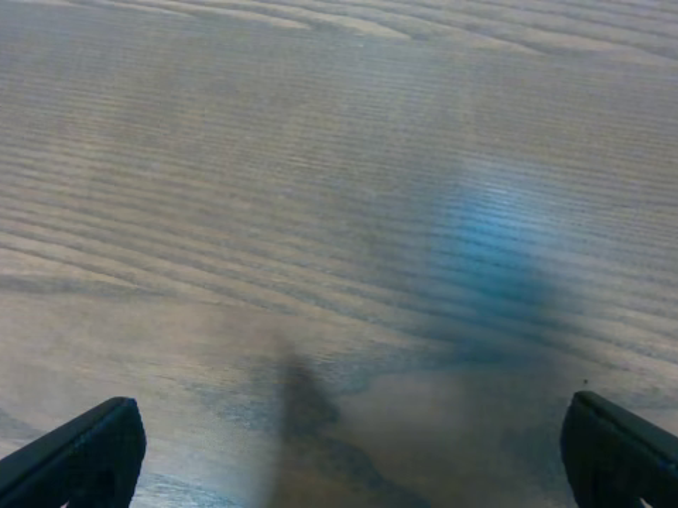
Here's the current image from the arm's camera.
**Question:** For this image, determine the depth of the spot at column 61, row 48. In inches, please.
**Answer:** I'd estimate 11 in.

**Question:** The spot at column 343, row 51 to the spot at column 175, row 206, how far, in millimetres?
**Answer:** That's roughly 133 mm.

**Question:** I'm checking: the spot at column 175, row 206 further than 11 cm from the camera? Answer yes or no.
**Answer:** yes

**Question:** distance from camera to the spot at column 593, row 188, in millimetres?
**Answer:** The camera is 214 mm from the spot at column 593, row 188.

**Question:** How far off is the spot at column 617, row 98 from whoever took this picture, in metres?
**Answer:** About 0.24 m from the camera.

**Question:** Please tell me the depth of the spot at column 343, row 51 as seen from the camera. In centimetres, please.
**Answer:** Estimated at 27 cm.

